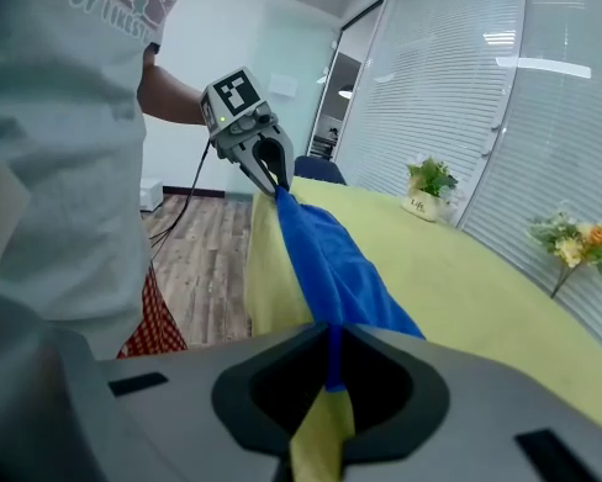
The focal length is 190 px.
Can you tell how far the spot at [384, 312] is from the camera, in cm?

14.0 cm.

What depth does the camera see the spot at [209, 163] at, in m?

1.992 m.

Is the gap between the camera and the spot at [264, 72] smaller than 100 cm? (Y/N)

N.

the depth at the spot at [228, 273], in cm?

125.0 cm.

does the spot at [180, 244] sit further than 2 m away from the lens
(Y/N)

N.

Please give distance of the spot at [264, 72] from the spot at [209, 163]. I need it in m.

1.178 m.

